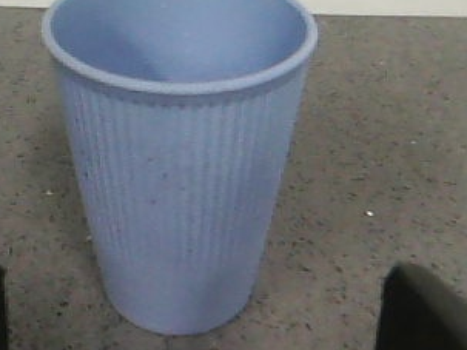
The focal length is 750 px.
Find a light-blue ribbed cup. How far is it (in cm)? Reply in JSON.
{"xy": [182, 62], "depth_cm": 25.3}
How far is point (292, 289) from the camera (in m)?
0.281
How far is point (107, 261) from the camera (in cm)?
25.3
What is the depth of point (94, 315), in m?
0.267
